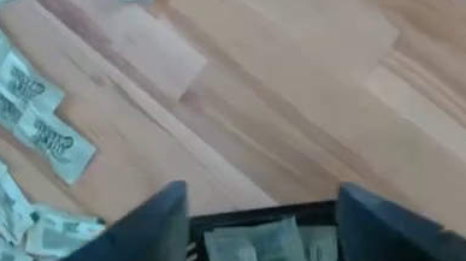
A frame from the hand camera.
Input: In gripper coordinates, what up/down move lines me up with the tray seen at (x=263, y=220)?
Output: The gripper's vertical error to the tray seen at (x=263, y=220), expressed in its own frame, is 7.6 centimetres down.
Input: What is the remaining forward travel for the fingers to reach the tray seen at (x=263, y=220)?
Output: The approach depth from the fingertips to the tray seen at (x=263, y=220) is about 10.2 centimetres.
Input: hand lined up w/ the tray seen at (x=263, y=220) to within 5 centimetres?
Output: No
